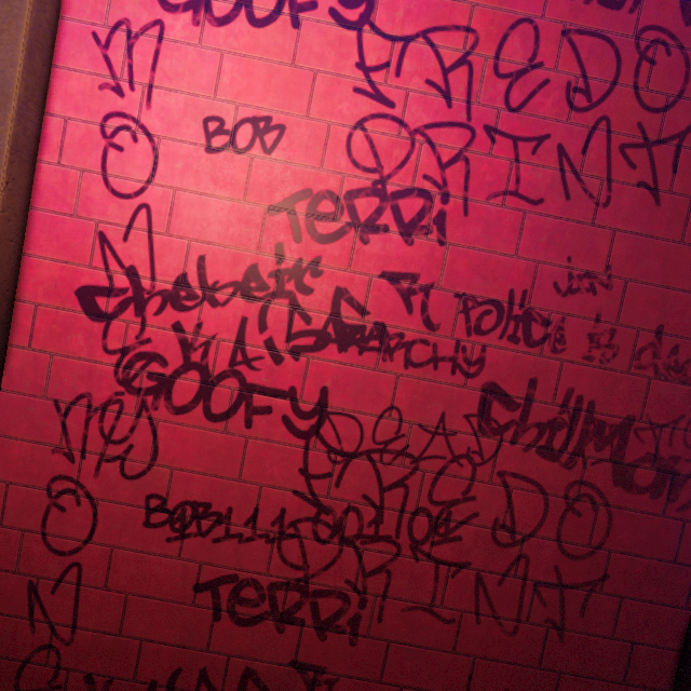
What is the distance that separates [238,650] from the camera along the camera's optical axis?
3.92 m

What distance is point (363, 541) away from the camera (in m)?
3.88

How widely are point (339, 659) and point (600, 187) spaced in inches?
236

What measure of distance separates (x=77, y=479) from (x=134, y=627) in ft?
5.90

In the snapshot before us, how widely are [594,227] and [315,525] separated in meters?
4.48

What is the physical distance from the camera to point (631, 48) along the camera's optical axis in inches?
145

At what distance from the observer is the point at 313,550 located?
12.7 ft

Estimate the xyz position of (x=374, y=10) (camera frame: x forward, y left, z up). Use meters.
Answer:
(3.64, -0.30, 3.53)

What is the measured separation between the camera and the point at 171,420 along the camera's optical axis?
12.5ft

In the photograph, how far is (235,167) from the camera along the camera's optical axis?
3.70 m

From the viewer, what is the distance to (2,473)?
150 inches

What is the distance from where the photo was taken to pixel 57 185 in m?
3.69

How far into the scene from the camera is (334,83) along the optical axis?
367 centimetres

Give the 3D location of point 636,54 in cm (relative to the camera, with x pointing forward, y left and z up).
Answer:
(368, -310, 310)

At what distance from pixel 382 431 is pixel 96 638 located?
157 inches

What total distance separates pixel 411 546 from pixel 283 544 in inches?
56.8

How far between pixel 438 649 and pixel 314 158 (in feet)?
18.5

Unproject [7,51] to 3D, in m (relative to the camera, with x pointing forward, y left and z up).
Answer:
(3.33, 3.26, 2.83)
